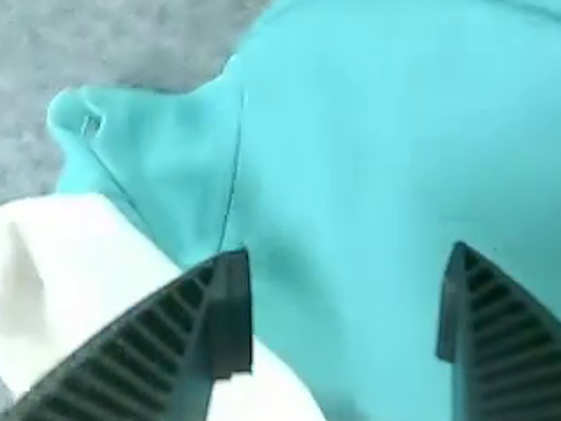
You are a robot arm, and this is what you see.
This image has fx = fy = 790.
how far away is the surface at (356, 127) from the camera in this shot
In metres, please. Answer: 0.188 metres
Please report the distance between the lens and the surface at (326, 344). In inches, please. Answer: 7.3 inches
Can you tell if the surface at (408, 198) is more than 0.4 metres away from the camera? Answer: no
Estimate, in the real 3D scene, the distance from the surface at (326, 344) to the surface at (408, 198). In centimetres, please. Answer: 3.9 centimetres
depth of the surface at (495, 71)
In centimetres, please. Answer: 17.9 centimetres
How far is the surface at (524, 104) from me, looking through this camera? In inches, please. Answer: 7.0 inches
